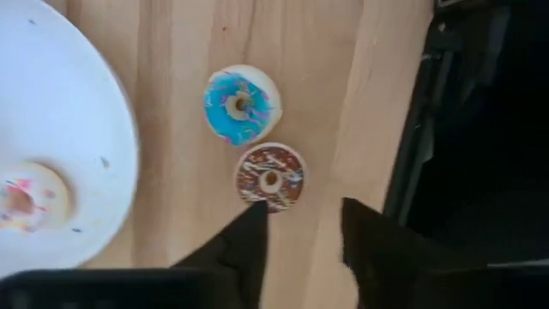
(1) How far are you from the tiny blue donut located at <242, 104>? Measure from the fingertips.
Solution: It's 8.7 centimeters.
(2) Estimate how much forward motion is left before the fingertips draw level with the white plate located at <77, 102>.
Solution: Something like 8.8 centimeters.
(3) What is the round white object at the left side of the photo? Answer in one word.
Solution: Plate
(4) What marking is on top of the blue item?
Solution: Colorful sprinkles
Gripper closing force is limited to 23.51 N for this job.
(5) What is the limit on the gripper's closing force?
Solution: 23.51 N
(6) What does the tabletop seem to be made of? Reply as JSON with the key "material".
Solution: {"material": "wood"}
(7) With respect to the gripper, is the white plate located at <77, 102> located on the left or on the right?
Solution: The white plate located at <77, 102>? left.
